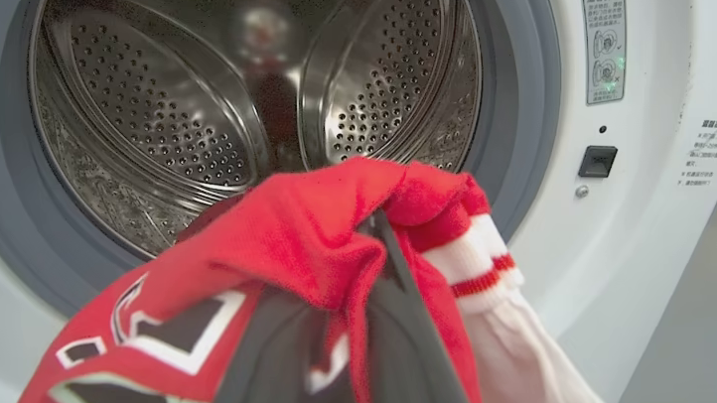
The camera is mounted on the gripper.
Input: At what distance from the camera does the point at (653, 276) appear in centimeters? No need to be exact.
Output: 35
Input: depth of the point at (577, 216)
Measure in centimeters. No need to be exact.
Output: 33
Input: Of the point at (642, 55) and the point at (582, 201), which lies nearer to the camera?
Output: point at (642, 55)
